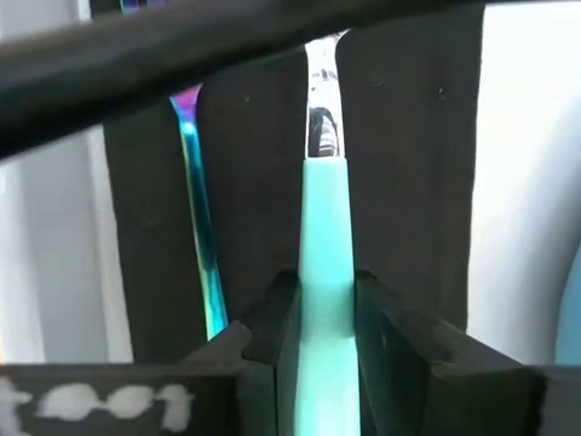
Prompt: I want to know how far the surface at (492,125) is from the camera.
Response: 0.149 metres

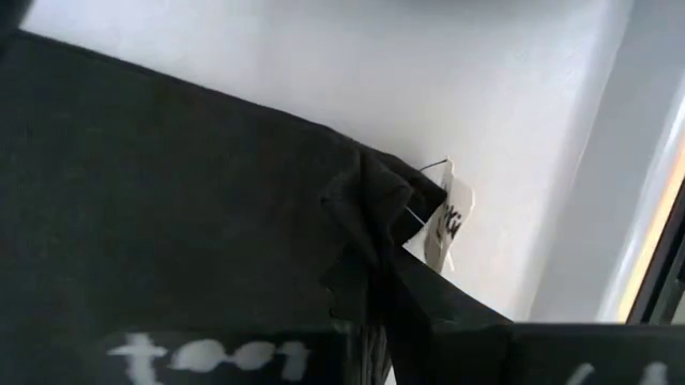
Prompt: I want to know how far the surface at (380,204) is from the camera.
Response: 0.106 metres

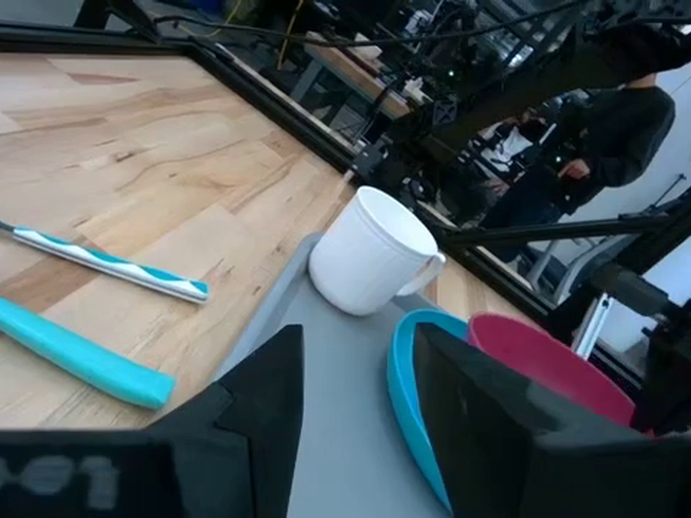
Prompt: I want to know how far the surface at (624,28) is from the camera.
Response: 0.475 metres

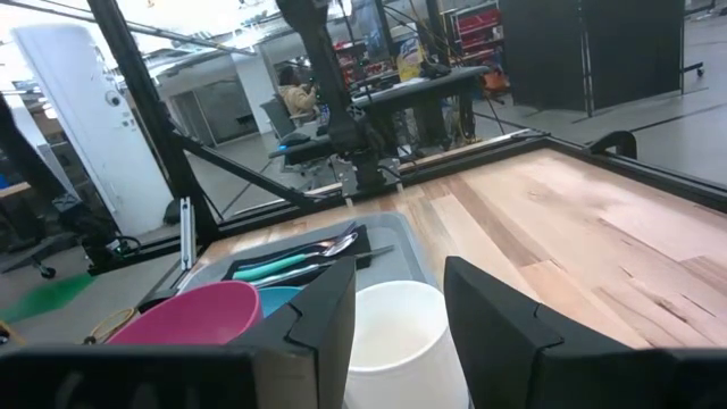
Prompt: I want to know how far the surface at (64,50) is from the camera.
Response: 3.220 metres

